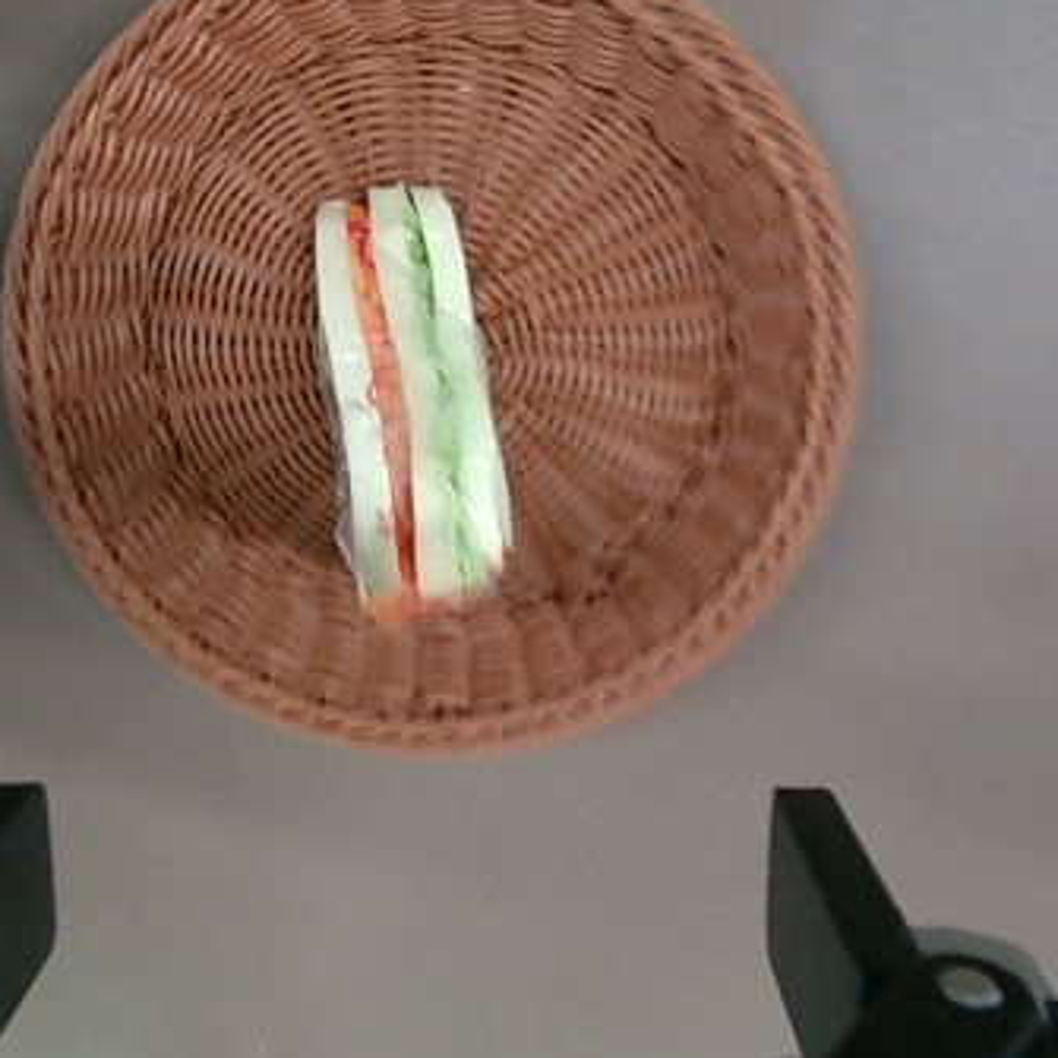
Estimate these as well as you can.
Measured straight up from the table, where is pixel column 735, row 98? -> It's 5.5cm up.
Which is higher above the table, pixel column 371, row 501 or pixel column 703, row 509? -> Pixel column 371, row 501 is higher.
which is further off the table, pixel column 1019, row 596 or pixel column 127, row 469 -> Pixel column 127, row 469 is higher.
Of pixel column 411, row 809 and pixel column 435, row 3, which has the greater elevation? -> Pixel column 435, row 3 is higher.
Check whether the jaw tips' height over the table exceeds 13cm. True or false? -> True.
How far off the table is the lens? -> The camera is at 46.3cm.
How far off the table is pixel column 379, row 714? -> Its height is 4.6cm.
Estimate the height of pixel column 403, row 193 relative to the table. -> It's 2.8cm up.
